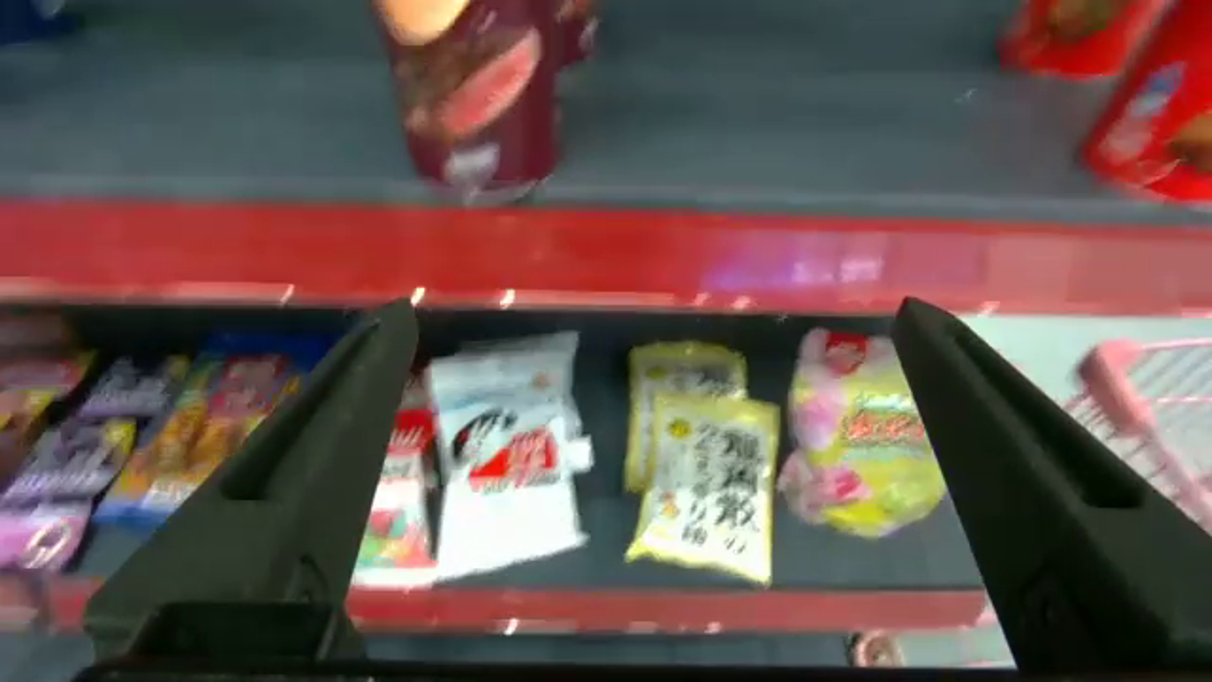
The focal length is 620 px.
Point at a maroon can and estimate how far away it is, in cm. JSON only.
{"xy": [474, 59], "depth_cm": 21.4}
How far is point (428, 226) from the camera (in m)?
0.255
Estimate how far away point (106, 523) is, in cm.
59.9
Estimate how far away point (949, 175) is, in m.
0.279
